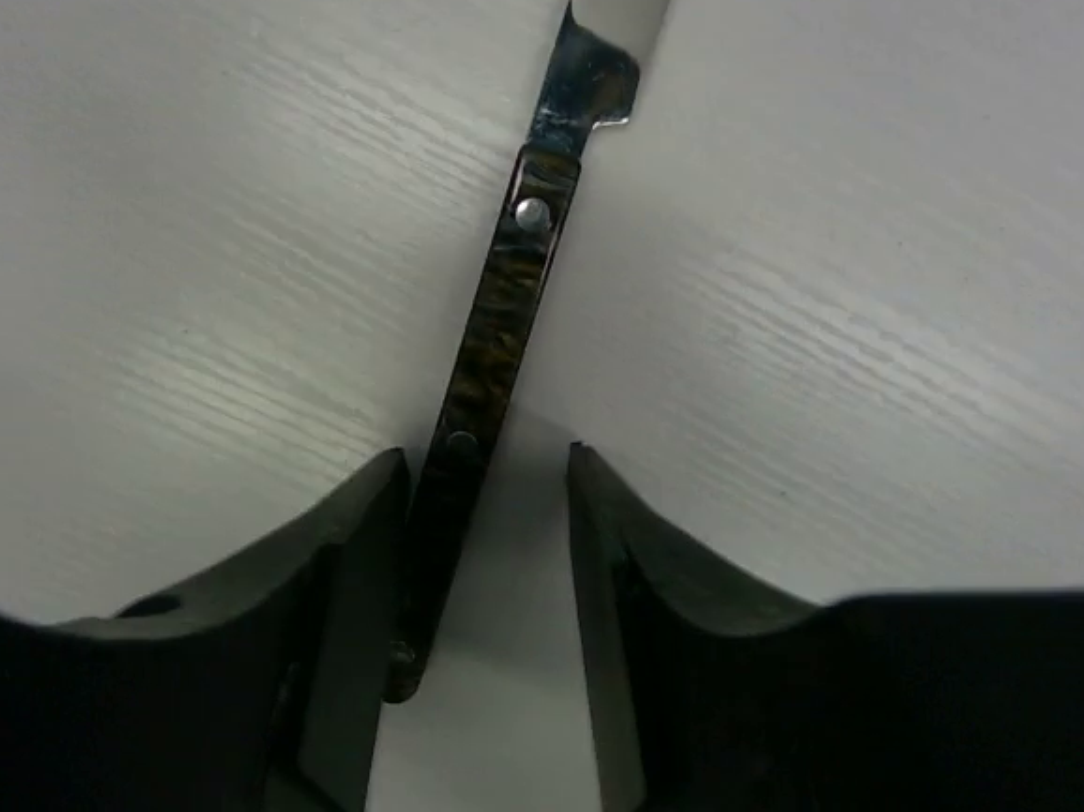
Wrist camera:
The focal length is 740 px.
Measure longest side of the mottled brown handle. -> 9.3 cm
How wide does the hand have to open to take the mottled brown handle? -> 1.2 cm
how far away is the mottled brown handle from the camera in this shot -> 13.7 cm
